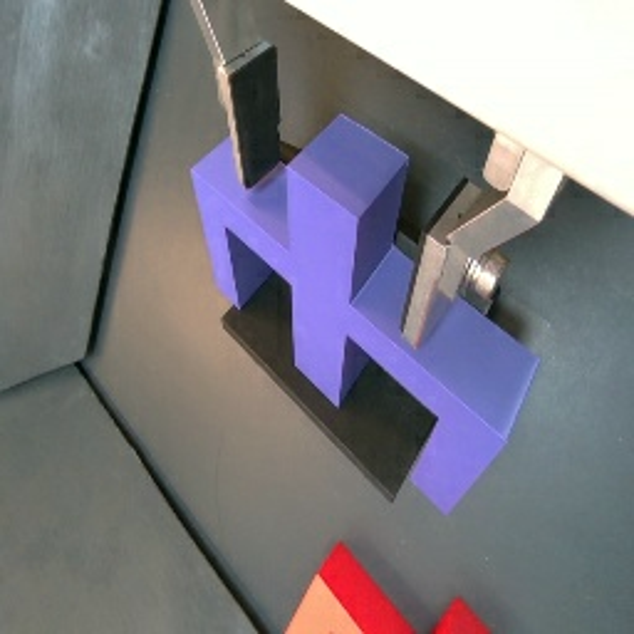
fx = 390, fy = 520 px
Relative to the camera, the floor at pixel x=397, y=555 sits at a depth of 22.4 cm.
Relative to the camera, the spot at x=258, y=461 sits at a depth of 27.0 cm.
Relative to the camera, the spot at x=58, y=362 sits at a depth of 34.8 cm.
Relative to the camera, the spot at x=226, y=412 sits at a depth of 28.1 cm.
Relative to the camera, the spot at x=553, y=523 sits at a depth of 18.2 cm.
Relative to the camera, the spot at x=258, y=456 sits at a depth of 27.0 cm.
